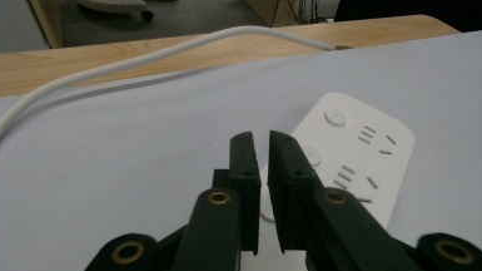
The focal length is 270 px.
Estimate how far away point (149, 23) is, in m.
1.55
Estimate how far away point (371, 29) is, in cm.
39.8
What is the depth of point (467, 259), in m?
0.06
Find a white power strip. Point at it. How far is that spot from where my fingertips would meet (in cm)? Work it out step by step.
Where the fingertips would meet: pixel (256, 157), depth ~ 11.4 cm
White power strip: pixel (354, 141), depth ~ 16.9 cm
Ahead = object depth - fingertip depth = 16.9 - 11.4 = 5.5 cm
Right of the fingertips ~ 6.6 cm
Down from the fingertips ~ -0.6 cm
Total distance = sqrt(ahead**2 + right**2 + down**2) = sqrt(5.5**2 + 6.6**2 + (-0.6)**2) = 8.6 cm
